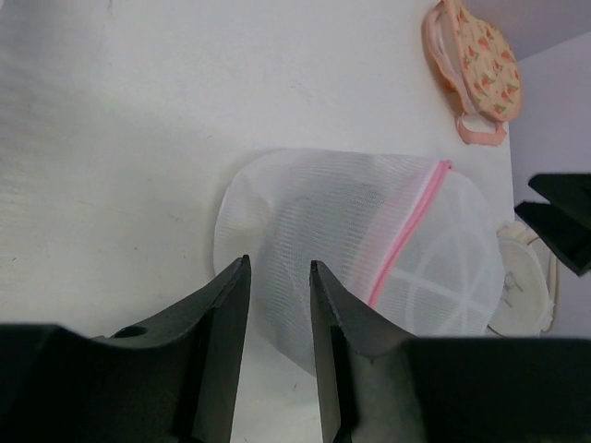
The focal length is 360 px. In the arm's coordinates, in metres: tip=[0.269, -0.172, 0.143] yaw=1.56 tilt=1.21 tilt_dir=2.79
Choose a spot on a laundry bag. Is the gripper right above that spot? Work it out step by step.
Laundry bag: at (397, 223)
Going straight down, the gripper lands at: (157, 276)
Offset right in the picture ≈ 0.054 m
Offset up in the picture ≈ 0.024 m
Picture right, in the arm's axes = (cos(yaw), sin(yaw)) = (cos(1.56), sin(1.56)) = (0.011, 1.000)
Picture up, in the arm's axes = (-sin(yaw), cos(yaw)) = (-1.000, 0.011)
Move = offset right × picture right + offset up × picture up = 0.054 × (0.011, 1.000) + 0.024 × (-1.000, 0.011) = (-0.023, 0.054) m
Goal = tip + move = (0.269, -0.172) + (-0.023, 0.054) = (0.246, -0.118) m
Distance to move = √((-0.023)² + 0.054²) = 0.059 m
Lined up (within 0.02 m)? 0.059 ≥ 0.02, so no
